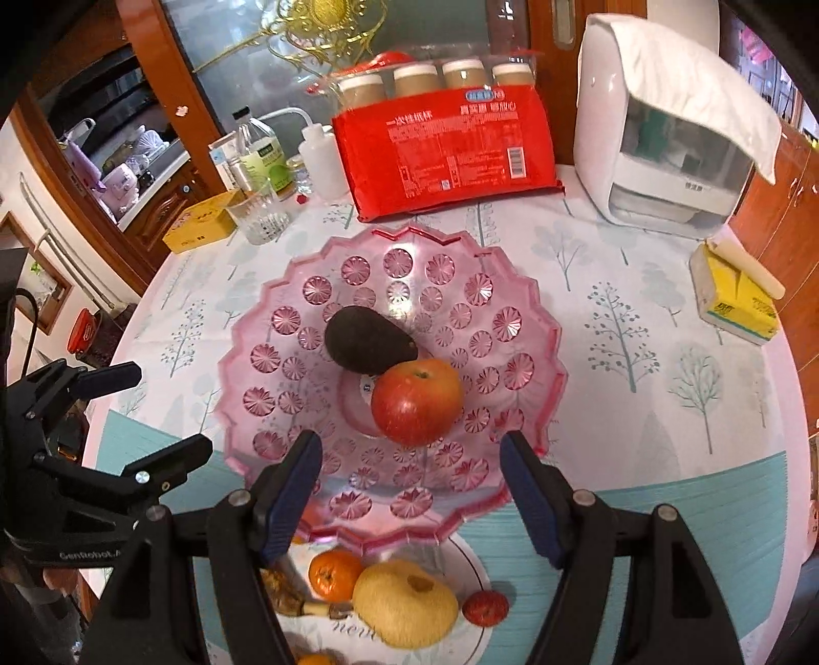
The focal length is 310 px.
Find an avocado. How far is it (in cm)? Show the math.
Pixel: (366, 340)
Edges: (350, 371), (387, 318)
Apparent span = √((387 - 350)² + (371 - 318)²) = 65 px
Physical span ≈ 5.6 cm
Distance from the camera = focal length × physical span / apparent span = 310 × 5.6 / 65 = 26.7 cm
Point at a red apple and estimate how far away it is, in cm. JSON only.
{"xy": [417, 402], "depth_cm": 20.3}
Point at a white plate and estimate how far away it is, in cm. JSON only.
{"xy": [476, 568], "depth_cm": 19.5}
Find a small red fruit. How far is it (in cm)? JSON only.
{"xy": [486, 606], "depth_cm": 15.9}
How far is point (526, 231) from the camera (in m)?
0.35
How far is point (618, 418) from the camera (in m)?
0.23
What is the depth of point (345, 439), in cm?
25.5
